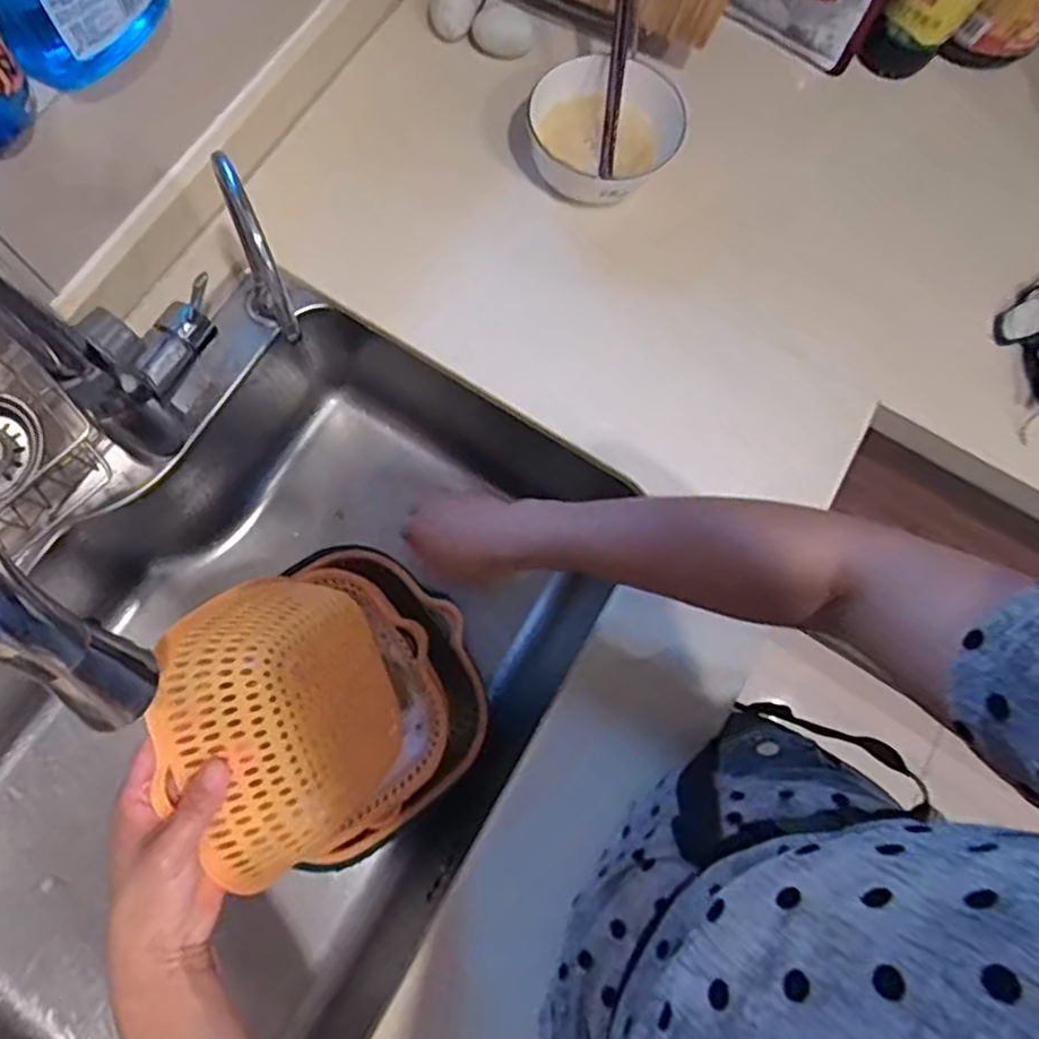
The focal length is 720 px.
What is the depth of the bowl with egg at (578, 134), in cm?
63.1
